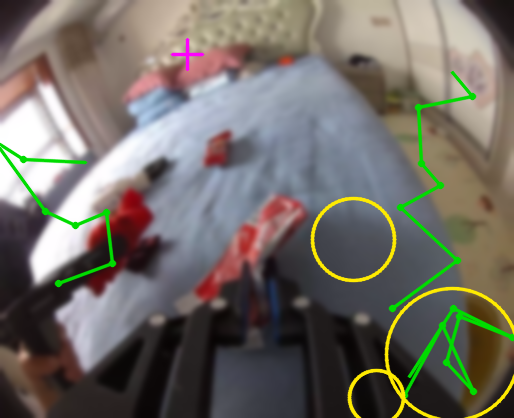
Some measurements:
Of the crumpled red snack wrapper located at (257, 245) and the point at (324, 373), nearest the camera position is the point at (324, 373).
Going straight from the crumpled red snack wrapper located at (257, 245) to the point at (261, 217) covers 0.02 m.
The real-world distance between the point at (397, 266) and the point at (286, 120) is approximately 0.31 m.
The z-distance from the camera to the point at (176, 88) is 1.28 m.
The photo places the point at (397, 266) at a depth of 0.11 m.
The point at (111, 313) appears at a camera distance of 0.15 m.
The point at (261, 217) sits 0.12 m from the camera.
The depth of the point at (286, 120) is 0.33 m.
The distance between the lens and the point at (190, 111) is 0.83 m.
